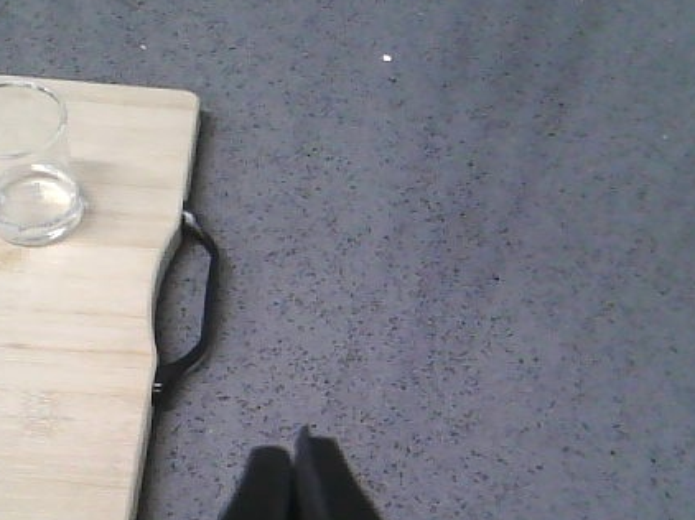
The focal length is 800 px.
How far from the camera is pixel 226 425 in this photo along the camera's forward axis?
34.4cm

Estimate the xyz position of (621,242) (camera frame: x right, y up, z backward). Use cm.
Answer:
(14.5, 0.9, -44.1)

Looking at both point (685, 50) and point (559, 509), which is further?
point (685, 50)

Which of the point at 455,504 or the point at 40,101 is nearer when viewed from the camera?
the point at 455,504

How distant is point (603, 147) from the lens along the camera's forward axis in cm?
48.8

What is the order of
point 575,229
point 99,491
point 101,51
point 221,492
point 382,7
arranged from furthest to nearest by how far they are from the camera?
1. point 382,7
2. point 101,51
3. point 575,229
4. point 221,492
5. point 99,491

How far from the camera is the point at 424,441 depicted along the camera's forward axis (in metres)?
0.351

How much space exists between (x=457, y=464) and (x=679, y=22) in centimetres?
38.9

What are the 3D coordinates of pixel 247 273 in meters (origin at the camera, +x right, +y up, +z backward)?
(-0.050, -0.007, -0.398)

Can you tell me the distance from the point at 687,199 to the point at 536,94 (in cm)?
11.1

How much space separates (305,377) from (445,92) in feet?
0.740

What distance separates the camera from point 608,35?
0.562 meters

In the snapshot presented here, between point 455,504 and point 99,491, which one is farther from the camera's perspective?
point 455,504

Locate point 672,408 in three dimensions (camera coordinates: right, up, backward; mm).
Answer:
(147, -68, -377)

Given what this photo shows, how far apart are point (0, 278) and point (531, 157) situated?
11.65 inches

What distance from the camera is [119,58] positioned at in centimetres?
49.4

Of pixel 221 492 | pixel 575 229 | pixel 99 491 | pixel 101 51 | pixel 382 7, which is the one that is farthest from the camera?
pixel 382 7

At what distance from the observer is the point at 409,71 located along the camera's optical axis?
516mm

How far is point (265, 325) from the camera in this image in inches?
14.93

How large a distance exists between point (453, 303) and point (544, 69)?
0.206 m

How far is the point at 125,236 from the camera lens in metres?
0.383

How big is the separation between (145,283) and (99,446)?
83 mm

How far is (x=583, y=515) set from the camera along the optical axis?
33.9 cm
